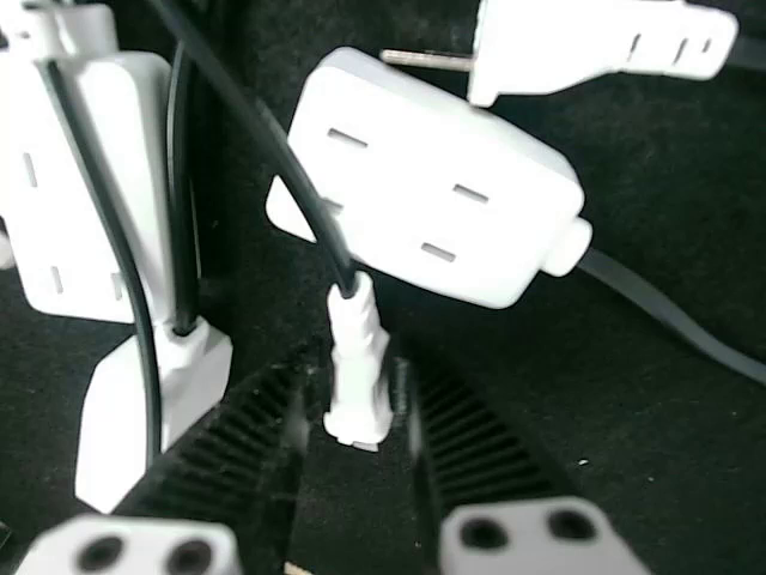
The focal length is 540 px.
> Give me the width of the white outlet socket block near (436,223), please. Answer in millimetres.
Around 34 millimetres
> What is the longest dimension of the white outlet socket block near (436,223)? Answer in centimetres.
Around 6.1 centimetres
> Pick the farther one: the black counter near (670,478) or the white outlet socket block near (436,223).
The black counter
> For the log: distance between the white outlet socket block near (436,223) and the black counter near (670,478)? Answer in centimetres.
Around 11.2 centimetres
